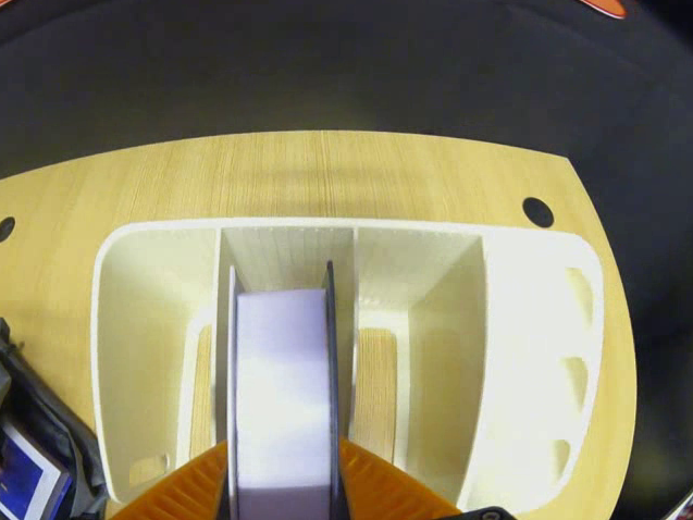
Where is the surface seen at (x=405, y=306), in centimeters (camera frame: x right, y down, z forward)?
(5.7, 4.8, 32.7)

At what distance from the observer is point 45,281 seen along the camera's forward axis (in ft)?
1.110

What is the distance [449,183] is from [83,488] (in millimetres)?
616

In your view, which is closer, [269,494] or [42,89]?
[269,494]

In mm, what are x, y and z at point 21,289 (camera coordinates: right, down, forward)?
(-446, 31, 327)

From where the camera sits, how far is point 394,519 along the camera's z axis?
0.074 meters

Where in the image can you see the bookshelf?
[530,357]

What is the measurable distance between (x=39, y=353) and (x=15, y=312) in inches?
3.50

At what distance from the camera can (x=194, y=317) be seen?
12.78 inches

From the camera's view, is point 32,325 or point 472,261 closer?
point 472,261

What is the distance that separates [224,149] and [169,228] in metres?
0.316

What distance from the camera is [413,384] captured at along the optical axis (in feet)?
1.026

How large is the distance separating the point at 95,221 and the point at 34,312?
170mm

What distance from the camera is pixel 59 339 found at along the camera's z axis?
1.003 ft

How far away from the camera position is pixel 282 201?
42.2 centimetres

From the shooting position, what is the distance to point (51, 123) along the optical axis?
0.315m

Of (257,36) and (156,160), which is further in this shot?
(156,160)

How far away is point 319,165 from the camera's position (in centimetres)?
45.1
